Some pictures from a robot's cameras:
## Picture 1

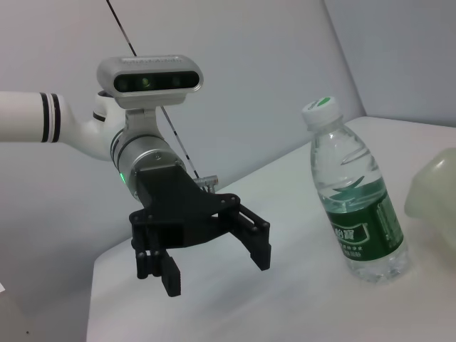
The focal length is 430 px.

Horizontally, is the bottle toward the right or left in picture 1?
Right
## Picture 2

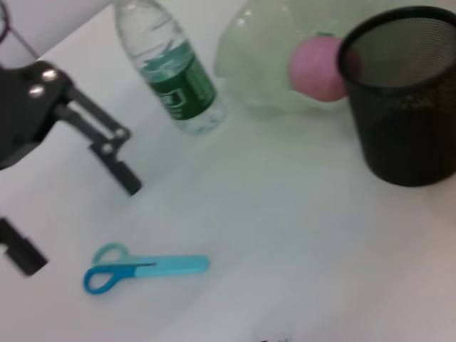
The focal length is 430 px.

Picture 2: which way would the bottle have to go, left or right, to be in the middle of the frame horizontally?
Right
